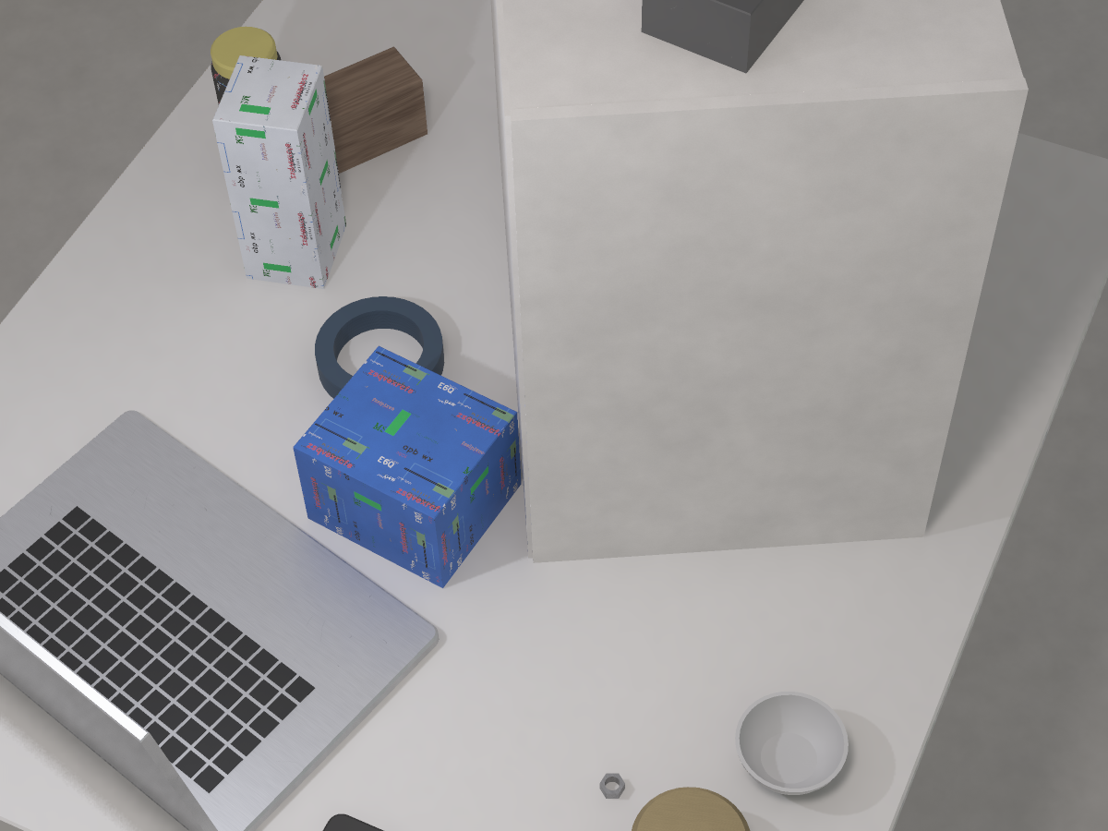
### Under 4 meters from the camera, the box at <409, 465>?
yes

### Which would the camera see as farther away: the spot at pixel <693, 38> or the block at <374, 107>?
block at <374, 107>

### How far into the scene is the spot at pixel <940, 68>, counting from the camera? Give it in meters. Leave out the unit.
1.20

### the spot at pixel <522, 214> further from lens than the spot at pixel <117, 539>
no

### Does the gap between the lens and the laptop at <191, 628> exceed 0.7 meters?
yes

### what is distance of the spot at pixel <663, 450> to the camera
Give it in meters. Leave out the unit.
1.45

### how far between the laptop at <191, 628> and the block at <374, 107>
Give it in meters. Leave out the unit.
0.53

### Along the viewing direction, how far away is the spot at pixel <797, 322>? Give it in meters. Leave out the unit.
1.34

